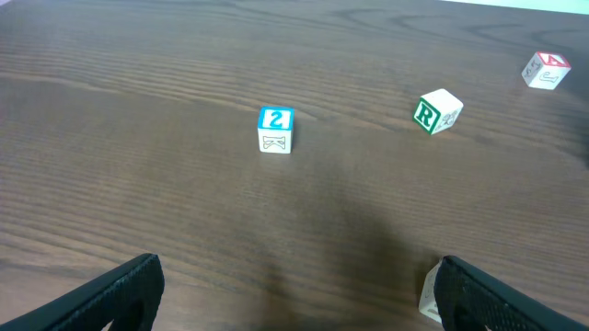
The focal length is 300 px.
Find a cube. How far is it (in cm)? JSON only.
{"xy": [277, 116], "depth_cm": 26.4}
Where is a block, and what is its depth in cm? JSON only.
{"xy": [547, 69], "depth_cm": 33.7}
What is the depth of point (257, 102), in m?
0.324
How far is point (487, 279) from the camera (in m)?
0.075
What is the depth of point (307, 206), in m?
0.245
